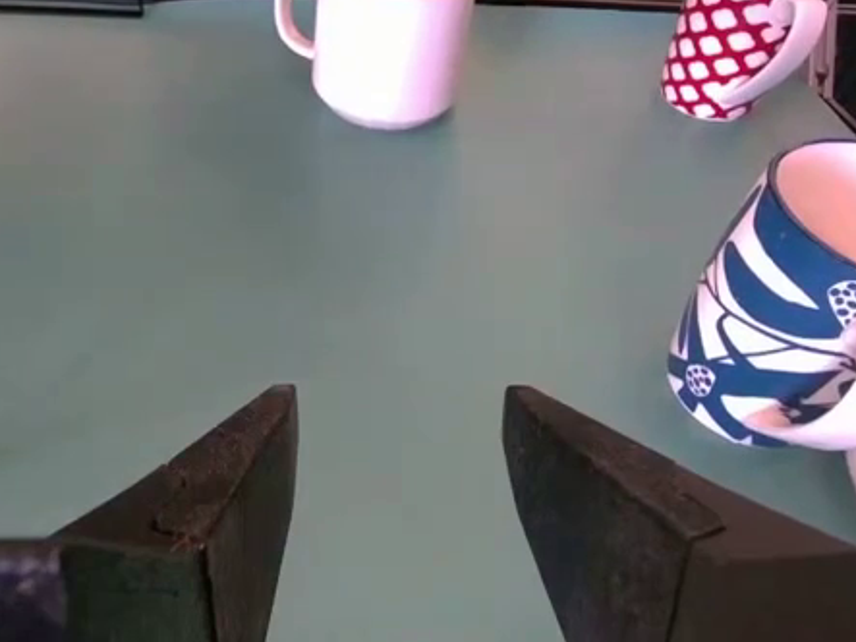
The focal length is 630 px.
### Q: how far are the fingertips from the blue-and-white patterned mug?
177 mm.

